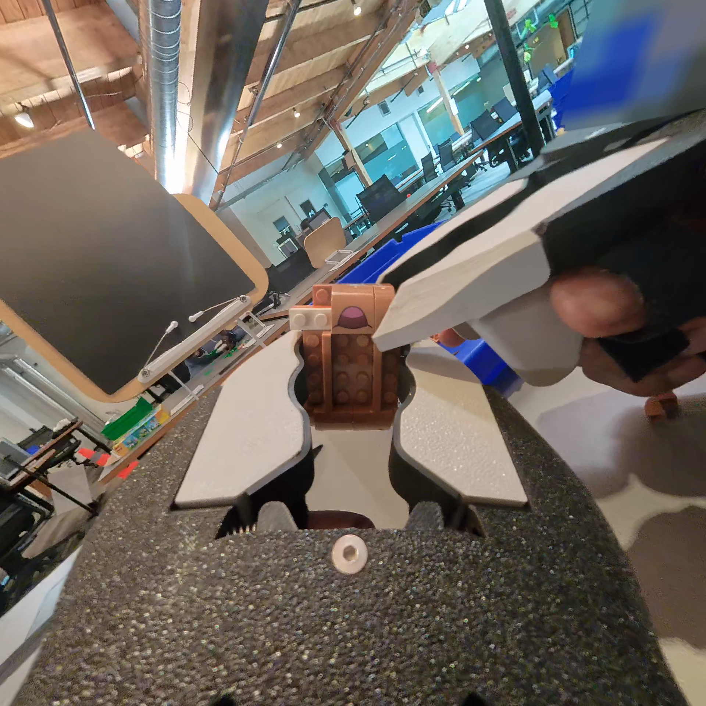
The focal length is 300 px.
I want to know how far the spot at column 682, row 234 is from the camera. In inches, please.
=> 3.1
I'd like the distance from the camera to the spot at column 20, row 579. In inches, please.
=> 103.5
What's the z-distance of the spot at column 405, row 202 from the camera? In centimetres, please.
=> 292.7
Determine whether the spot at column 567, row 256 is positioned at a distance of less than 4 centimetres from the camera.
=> no
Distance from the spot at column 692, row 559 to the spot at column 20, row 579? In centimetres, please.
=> 441.8
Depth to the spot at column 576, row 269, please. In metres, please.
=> 0.085
